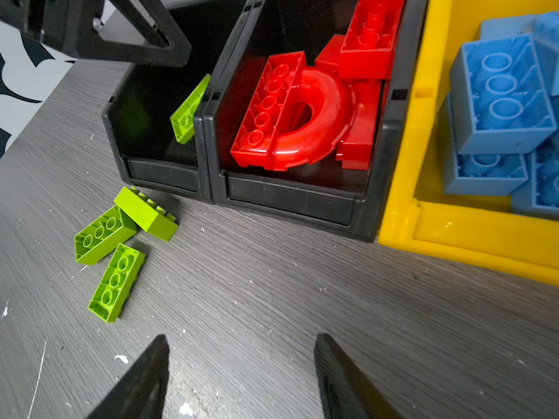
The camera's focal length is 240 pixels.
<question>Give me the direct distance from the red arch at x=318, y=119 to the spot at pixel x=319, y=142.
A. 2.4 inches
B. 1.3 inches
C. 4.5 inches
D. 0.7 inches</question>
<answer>D</answer>
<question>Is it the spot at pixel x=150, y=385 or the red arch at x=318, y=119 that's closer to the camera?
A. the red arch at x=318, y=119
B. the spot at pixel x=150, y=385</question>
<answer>B</answer>
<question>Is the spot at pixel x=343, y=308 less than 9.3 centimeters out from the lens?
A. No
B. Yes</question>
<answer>A</answer>
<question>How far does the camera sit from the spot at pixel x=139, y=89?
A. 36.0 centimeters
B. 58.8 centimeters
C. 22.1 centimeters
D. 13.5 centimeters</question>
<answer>C</answer>
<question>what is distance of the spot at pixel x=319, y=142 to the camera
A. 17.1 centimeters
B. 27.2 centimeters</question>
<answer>A</answer>
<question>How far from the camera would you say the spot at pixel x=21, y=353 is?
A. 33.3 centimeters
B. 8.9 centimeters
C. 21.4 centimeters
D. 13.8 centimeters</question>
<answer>C</answer>
